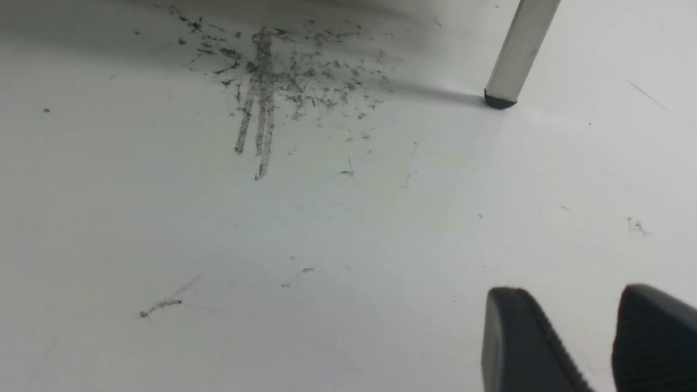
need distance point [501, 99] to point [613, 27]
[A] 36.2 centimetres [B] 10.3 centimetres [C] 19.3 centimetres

C

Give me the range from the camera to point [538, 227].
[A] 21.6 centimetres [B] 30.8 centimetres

B

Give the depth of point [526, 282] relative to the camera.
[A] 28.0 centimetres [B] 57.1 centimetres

A

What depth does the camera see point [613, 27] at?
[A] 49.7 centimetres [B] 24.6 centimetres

A

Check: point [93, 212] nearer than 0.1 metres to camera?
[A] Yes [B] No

B

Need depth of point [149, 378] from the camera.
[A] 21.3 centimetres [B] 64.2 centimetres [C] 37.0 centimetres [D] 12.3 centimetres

A

